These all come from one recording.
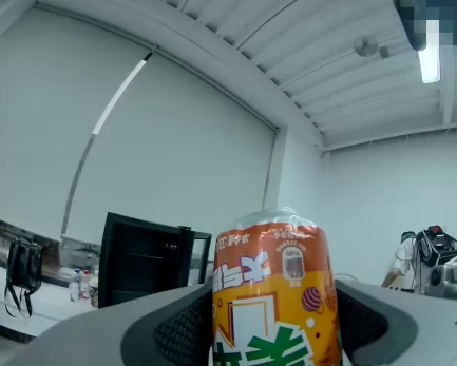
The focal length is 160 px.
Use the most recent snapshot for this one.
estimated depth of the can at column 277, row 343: 0.05 metres
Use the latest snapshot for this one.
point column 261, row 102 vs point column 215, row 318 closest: Point column 215, row 318
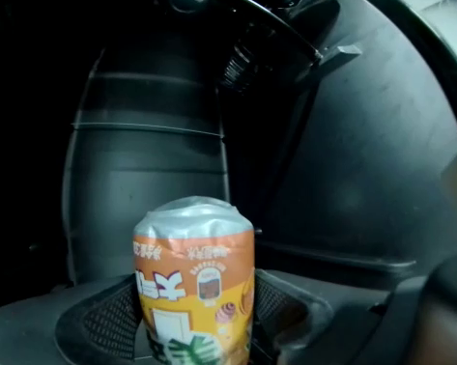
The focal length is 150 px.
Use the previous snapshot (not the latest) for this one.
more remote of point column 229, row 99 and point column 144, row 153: Point column 229, row 99
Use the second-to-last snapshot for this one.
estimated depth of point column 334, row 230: 1.82 metres
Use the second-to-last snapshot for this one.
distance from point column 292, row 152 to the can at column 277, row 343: 2.12 metres
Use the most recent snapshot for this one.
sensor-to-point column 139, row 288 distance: 0.05 metres
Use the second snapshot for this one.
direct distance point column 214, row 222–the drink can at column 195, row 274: 0.02 metres
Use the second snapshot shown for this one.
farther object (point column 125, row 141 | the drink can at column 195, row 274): Point column 125, row 141
